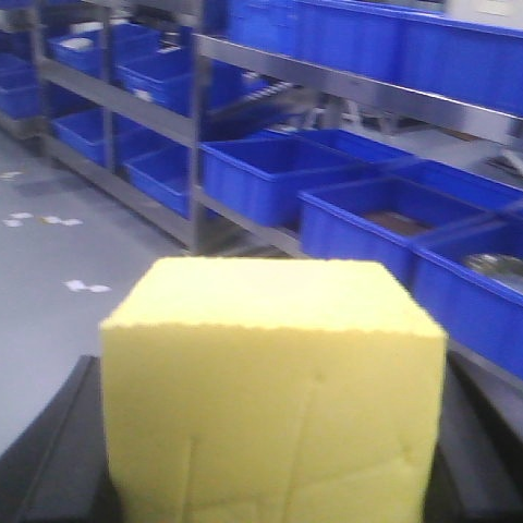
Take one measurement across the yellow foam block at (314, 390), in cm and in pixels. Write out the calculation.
True size ≈ 5.3 cm
Edges: (102, 390), (441, 390)
Size in the image = 441 - 102 = 339 px
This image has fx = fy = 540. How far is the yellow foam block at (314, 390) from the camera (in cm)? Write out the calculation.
Depth = focal length × true size / size in the image = 540 × 5.3 / 339 = 8.4 cm
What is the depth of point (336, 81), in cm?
135.2
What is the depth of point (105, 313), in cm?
178.4
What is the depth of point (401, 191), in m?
1.670
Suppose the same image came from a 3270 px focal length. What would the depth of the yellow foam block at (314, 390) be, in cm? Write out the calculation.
Depth = focal length × true size / size in the image = 3270 × 5.3 / 339 = 51.1 cm
